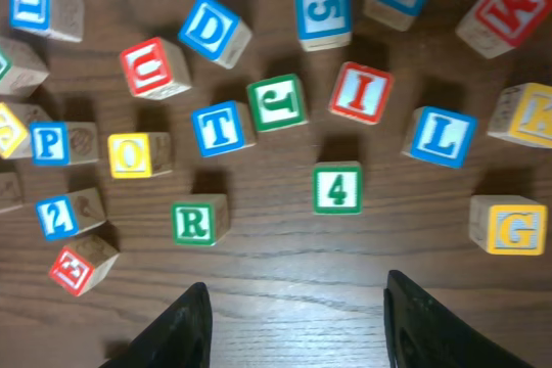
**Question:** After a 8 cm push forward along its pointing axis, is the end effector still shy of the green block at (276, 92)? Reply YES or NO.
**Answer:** YES

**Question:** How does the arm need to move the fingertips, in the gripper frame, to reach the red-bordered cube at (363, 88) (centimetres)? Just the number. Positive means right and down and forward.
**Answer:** (+4.3, -4.1, +12.7)

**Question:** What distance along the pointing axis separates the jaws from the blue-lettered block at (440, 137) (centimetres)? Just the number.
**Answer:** 11.3

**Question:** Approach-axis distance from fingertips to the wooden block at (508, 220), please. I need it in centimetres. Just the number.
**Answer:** 9.4

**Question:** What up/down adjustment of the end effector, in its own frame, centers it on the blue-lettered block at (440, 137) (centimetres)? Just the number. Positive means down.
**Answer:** -1.6

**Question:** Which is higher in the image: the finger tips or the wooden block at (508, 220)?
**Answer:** the wooden block at (508, 220)

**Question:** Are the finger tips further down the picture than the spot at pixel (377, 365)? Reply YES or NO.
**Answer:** NO

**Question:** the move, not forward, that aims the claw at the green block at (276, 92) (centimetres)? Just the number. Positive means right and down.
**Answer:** (-0.8, -3.7)

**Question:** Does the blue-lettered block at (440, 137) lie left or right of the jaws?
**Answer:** right

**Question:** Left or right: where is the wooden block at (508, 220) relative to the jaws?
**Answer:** right

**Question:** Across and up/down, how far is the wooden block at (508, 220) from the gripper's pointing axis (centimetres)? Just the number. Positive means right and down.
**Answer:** (+12.8, +2.8)

